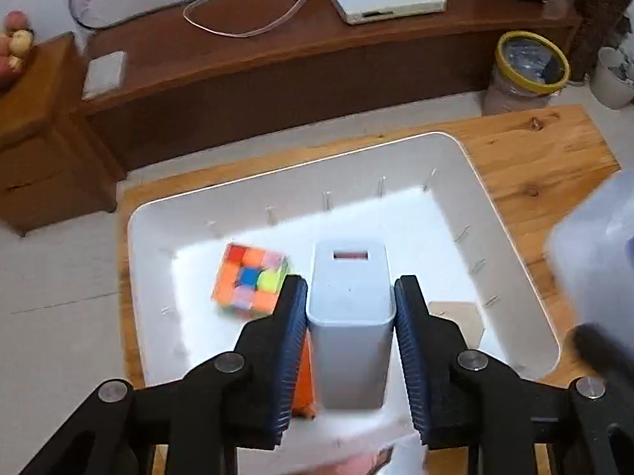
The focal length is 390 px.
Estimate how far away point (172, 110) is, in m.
1.04
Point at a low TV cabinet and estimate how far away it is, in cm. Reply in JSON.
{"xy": [322, 48], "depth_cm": 101.4}
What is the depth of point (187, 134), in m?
1.16
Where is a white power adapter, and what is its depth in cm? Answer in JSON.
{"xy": [351, 328], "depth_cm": 10.6}
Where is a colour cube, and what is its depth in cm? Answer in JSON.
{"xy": [250, 281], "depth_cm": 31.3}
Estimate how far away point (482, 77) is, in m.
1.34
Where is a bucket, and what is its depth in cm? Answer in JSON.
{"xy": [529, 67], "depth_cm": 114.7}
